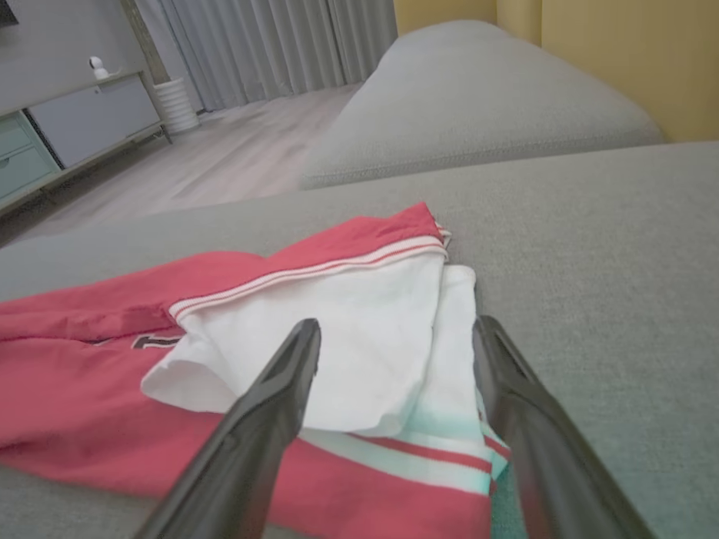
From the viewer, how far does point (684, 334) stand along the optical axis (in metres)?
0.155

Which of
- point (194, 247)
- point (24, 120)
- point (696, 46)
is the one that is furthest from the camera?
point (24, 120)

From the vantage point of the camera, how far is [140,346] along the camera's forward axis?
22.6 centimetres

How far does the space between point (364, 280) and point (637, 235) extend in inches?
6.61

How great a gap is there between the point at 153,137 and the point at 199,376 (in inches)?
136.82

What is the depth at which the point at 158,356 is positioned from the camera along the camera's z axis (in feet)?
0.701

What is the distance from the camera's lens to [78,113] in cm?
223.5

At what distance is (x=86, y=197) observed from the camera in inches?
86.06

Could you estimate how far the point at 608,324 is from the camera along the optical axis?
0.169 m

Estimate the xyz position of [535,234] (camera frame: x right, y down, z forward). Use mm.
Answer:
(114, -23, 239)

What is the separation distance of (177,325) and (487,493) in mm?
196

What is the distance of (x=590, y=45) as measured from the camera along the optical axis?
82.3cm

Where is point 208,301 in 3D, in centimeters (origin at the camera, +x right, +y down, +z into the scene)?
(-8.1, 1.8, 21.2)

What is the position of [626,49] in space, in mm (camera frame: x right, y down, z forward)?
(470, -390, 648)

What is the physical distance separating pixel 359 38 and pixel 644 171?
3.566 m

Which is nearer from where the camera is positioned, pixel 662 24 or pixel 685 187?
pixel 685 187

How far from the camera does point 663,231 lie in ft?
0.708

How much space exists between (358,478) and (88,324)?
8.12 inches

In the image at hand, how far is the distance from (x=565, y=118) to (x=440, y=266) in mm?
452

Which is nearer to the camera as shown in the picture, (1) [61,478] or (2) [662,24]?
(1) [61,478]

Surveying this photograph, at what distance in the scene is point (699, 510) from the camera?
0.105m

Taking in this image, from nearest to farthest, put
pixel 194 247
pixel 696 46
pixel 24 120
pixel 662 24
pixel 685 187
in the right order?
pixel 685 187, pixel 194 247, pixel 696 46, pixel 662 24, pixel 24 120
